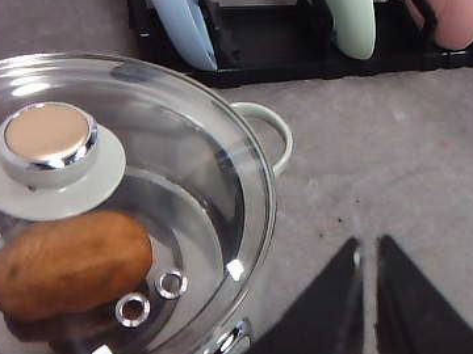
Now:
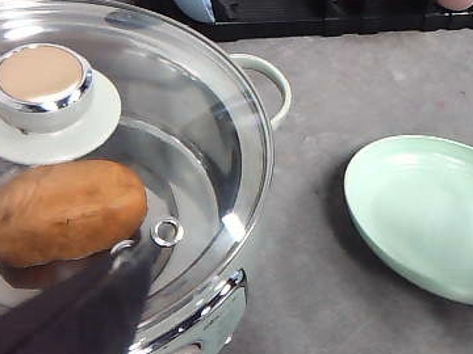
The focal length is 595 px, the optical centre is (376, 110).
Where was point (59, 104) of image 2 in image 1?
[66, 161]
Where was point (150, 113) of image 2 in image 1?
[155, 163]
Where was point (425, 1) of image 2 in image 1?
[423, 42]
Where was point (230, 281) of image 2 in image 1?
[235, 330]
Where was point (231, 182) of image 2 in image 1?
[235, 230]
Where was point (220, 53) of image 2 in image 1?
[221, 101]
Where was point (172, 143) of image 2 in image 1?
[177, 192]
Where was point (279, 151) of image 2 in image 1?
[282, 195]
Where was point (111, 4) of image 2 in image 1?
[115, 59]
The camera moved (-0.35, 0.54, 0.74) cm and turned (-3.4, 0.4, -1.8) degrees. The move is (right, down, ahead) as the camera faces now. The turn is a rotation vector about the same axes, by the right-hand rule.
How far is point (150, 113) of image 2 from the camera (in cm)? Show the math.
In image 1: (155, 163)
Lens distortion: small
Without the rotation = (155, 163) rotated by (3.4, -0.4, 1.8) degrees = (150, 121)
Disparity in y = 121 - 113 = 8 px, too small to triangulate
Estimated depth ~ 45.7 cm
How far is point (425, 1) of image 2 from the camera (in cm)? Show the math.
In image 1: (423, 42)
Lens distortion: small
Without the rotation = (423, 42) rotated by (3.4, -0.4, 1.8) degrees = (422, 7)
Disparity in y = 7 - 1 = 6 px, too small to triangulate
Estimated depth ~ 70.8 cm
